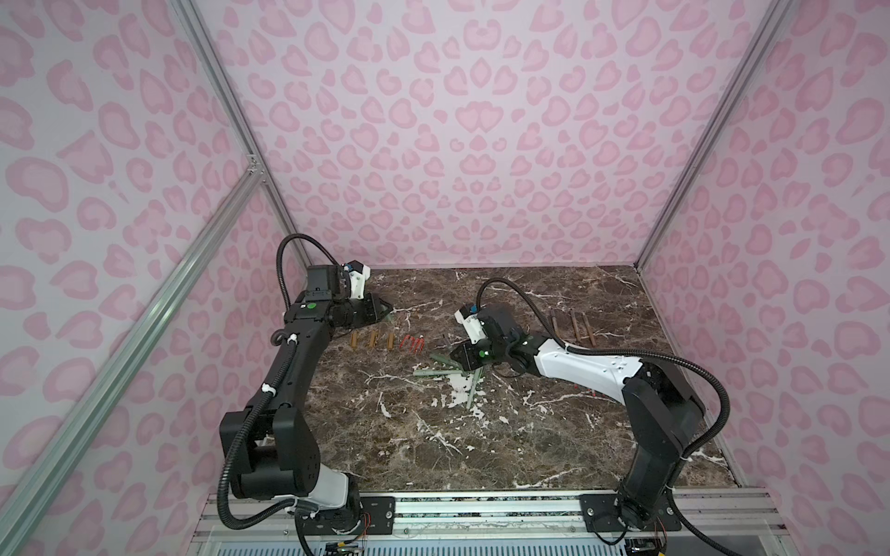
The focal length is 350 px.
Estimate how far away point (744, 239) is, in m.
0.83
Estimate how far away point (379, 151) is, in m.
0.95
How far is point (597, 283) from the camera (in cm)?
118.2
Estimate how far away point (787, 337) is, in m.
0.74
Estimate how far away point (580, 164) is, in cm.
98.3
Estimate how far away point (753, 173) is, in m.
0.81
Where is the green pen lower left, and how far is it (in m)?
(418, 372), 0.965 m
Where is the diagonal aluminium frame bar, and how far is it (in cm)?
(111, 371), 54.2 cm
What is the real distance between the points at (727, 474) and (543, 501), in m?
0.43
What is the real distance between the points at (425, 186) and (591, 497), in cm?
90.8
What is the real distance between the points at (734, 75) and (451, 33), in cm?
66.0
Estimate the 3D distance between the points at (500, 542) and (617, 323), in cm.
68.8
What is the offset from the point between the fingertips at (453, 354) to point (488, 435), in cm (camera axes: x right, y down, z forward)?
8.9, 19.9, -1.5
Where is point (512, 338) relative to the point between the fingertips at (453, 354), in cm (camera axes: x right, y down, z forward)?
12.2, -6.2, -17.3
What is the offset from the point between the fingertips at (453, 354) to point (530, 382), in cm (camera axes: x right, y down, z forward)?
21.3, 8.9, 7.5
